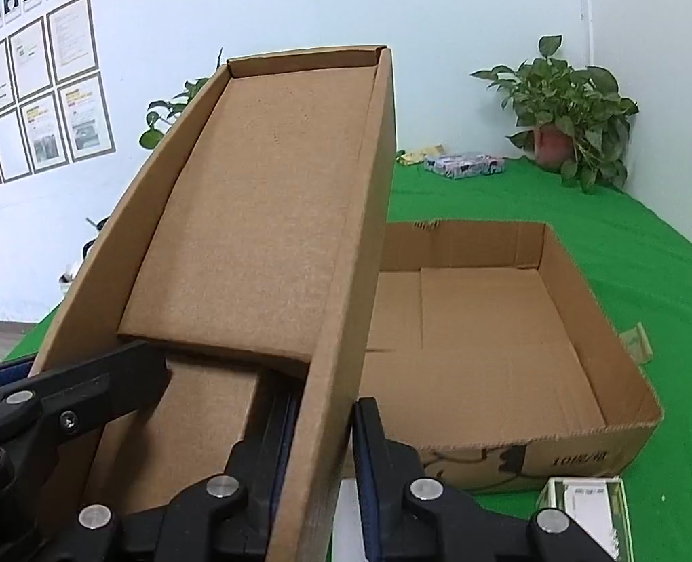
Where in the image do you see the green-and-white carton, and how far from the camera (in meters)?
(592,511), 0.201 meters

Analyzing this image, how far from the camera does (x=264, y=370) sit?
10.7cm

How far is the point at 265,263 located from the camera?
0.114 metres

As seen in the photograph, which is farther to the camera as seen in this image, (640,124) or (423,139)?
(423,139)

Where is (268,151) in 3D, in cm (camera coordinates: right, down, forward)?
(-2.6, -4.5, 13.7)

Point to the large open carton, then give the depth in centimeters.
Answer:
(558, 355), 37.7 centimeters

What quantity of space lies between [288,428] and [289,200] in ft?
0.223

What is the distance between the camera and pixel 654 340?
1.268ft

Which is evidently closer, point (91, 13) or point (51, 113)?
point (91, 13)

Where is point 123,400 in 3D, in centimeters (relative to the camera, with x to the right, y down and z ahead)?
(-5.7, 3.1, 9.4)

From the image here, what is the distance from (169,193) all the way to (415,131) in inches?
45.96

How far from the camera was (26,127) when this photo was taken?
1.265 meters

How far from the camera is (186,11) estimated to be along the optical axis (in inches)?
41.22

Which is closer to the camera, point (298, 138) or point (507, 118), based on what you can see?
point (298, 138)

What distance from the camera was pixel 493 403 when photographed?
0.336 m

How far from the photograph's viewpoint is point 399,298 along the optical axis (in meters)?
0.500

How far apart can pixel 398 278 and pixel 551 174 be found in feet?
2.404

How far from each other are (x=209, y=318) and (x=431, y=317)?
1.237 ft

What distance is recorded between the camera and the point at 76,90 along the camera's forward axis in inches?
46.76
